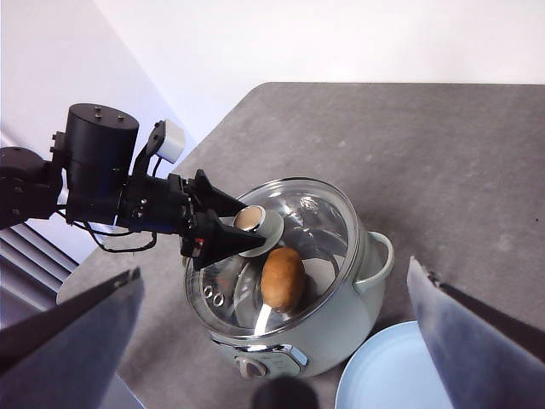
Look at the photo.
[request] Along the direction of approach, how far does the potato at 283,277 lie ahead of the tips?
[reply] Approximately 30.1 centimetres.
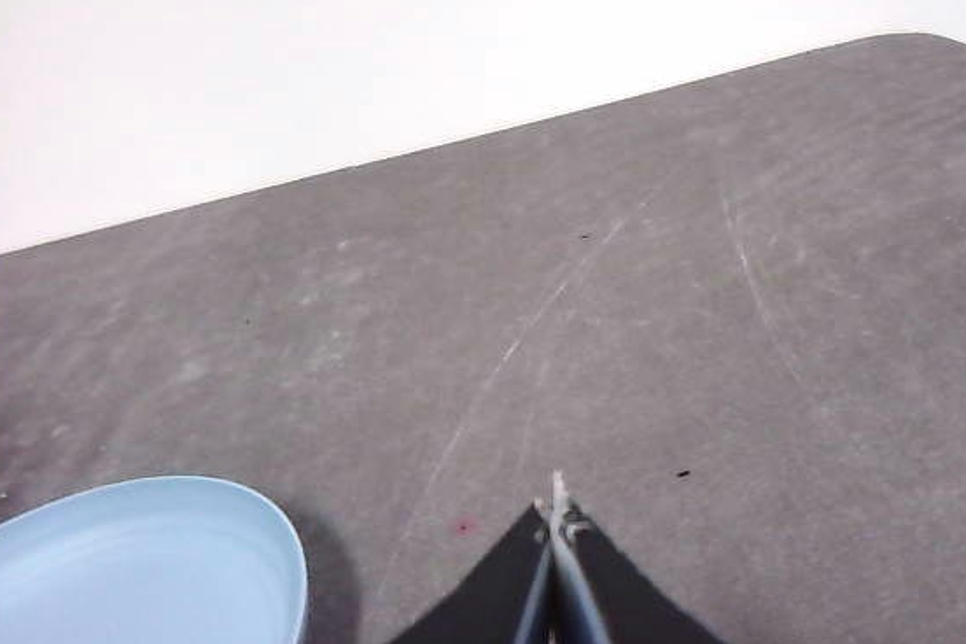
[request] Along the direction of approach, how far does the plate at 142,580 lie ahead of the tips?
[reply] Approximately 14.7 centimetres.
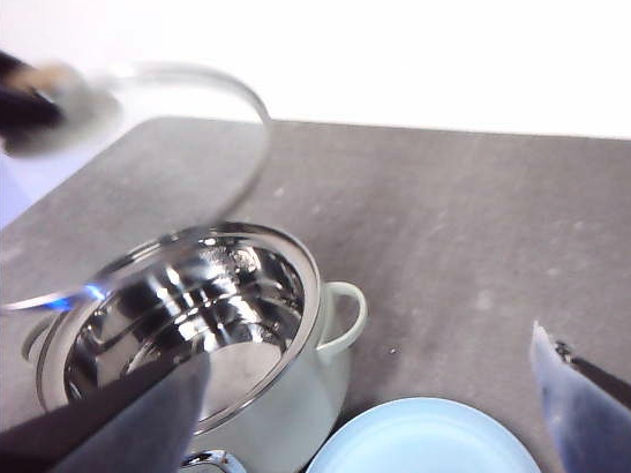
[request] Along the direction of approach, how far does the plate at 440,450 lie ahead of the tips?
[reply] Approximately 23.9 centimetres.
